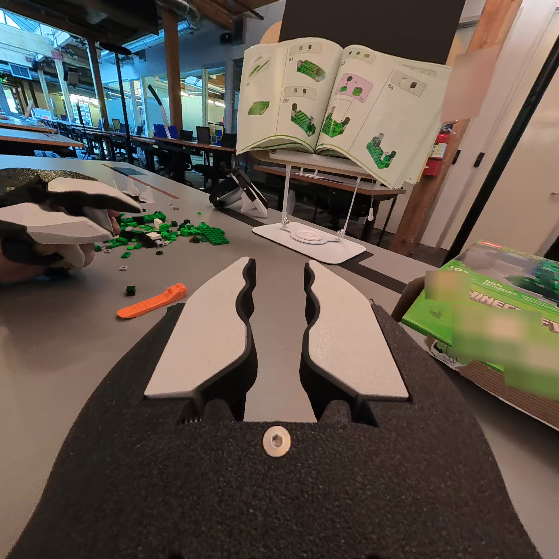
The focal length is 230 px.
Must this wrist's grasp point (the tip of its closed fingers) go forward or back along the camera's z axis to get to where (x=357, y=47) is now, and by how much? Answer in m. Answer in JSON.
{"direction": "forward", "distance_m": 0.241}

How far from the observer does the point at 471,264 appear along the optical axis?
28.7cm

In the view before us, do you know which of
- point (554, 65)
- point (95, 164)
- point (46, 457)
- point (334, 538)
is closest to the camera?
point (334, 538)

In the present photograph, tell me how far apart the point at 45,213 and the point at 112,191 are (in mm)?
54

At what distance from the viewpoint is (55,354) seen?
190 mm

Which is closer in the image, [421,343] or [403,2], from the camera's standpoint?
[421,343]

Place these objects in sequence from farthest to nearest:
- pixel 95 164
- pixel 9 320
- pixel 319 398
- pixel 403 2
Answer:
pixel 95 164 → pixel 403 2 → pixel 9 320 → pixel 319 398

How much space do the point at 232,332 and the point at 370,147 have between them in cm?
41.5

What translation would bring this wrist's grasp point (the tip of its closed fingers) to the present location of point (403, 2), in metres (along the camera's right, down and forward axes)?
(0.196, -0.429, 0.228)

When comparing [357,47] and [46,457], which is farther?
[357,47]

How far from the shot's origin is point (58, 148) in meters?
2.16

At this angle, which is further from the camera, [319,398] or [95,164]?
[95,164]

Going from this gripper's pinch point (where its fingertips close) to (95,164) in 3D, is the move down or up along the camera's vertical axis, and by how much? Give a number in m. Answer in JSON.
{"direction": "up", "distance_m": 0.595}

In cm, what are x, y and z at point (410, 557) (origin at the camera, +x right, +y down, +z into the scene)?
(2.0, 4.3, 3.6)

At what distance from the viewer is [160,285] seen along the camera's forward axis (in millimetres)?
297

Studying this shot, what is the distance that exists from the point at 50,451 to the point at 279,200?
262.6 centimetres

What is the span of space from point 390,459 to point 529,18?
4143 millimetres

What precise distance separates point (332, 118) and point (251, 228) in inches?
10.49

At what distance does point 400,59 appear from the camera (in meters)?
0.38

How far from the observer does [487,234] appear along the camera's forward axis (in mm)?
2920

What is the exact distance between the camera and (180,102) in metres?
4.51

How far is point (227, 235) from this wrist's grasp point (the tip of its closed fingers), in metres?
0.37

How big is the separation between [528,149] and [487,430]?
3749mm

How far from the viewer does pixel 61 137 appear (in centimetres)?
246.1

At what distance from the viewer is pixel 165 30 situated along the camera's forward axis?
398.6 cm

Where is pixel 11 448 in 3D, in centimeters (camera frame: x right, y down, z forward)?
(-15.2, 9.6, 13.3)

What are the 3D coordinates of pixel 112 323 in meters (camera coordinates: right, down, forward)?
(-0.163, 0.043, 0.229)
